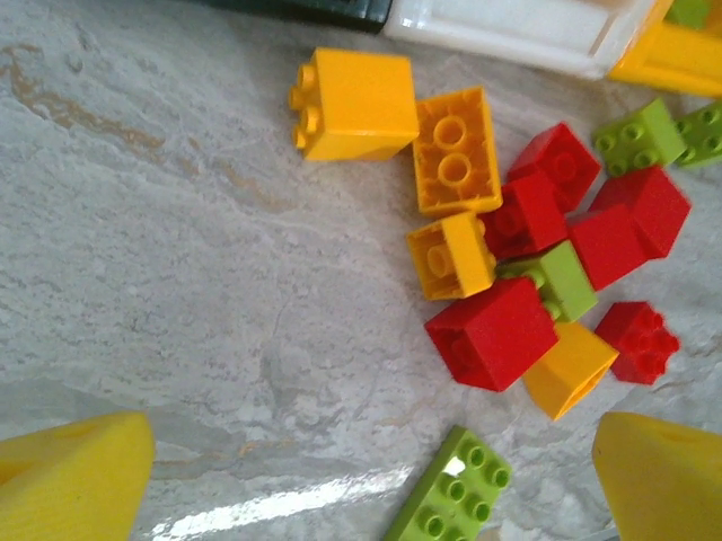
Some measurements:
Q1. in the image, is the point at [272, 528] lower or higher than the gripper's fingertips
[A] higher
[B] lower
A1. [B] lower

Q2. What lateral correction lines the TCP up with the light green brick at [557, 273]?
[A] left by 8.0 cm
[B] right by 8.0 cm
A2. [B] right by 8.0 cm

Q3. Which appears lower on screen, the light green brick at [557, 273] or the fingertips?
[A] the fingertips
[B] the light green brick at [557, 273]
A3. [A] the fingertips

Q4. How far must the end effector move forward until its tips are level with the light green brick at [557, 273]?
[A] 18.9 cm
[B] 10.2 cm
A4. [B] 10.2 cm

